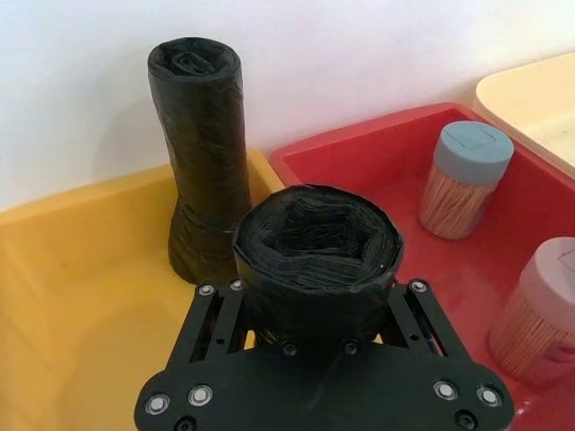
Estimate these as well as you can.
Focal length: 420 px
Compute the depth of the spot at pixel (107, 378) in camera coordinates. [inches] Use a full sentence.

The camera is separated from the spot at pixel (107, 378) by 10.1 in.

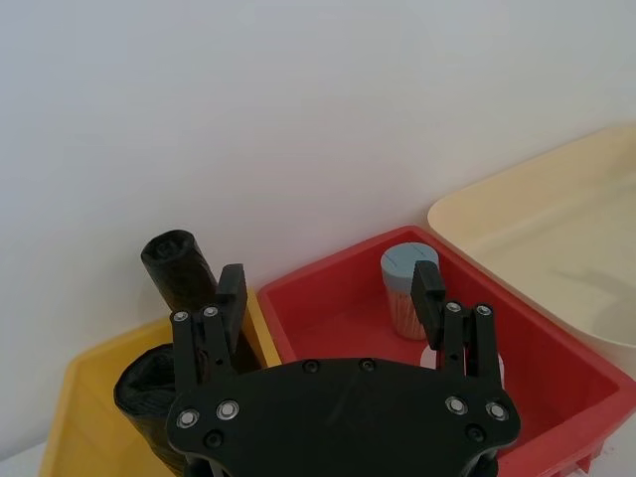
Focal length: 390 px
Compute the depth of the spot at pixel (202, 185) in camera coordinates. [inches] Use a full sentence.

The camera is separated from the spot at pixel (202, 185) by 13.1 in.

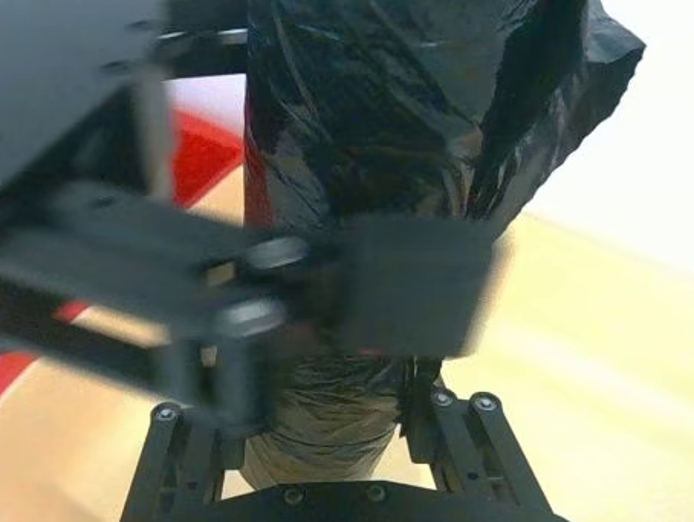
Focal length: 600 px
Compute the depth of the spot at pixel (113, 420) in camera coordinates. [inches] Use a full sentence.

The camera is separated from the spot at pixel (113, 420) by 10.4 in.

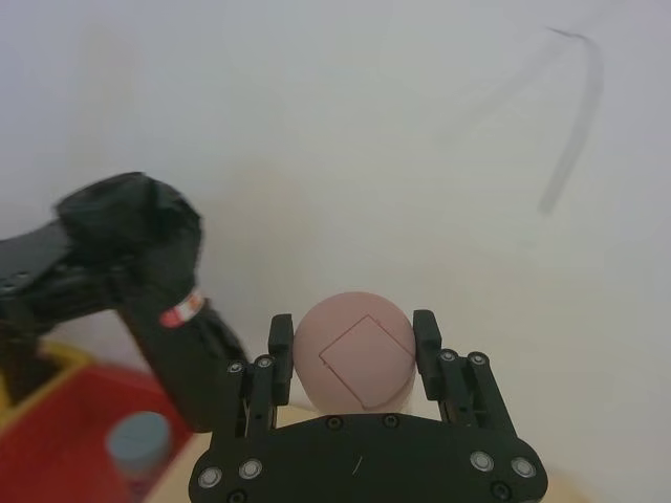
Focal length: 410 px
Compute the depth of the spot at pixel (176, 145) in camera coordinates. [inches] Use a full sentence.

The camera is separated from the spot at pixel (176, 145) by 13.3 in.

